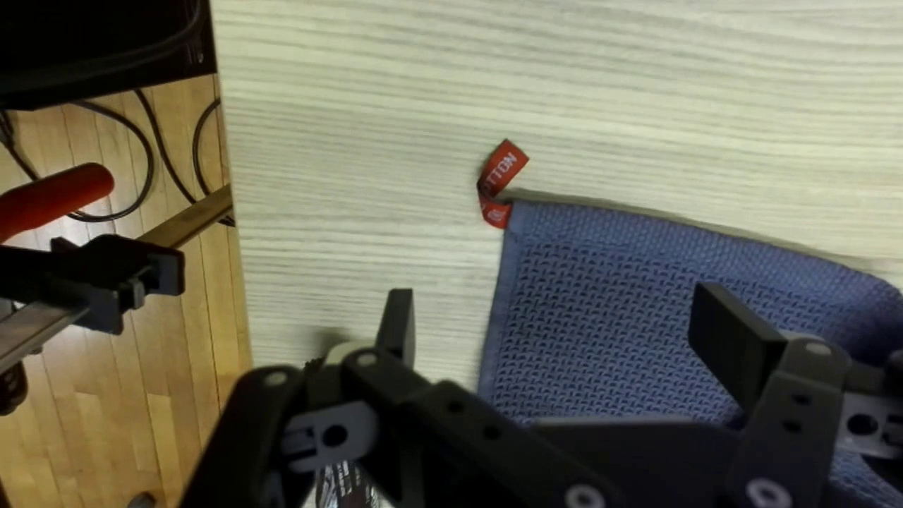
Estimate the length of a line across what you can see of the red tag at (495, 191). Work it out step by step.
Physical size ≈ 3.4 cm
Opposite edges: (486, 221), (511, 143)
Apparent size = √((511 − 486)² + (221 − 143)²) = 82 px
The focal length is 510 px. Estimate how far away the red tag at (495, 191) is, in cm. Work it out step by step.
Distance = focal length × physical size ÷ apparent size = 510 × 3.4 ÷ 82 = 21.1 cm
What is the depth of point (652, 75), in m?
0.196
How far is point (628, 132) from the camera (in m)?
0.205
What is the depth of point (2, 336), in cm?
18.1
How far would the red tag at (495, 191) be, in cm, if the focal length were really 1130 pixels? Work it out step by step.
Distance = focal length × physical size ÷ apparent size = 1130 × 3.4 ÷ 82 = 46.9 cm
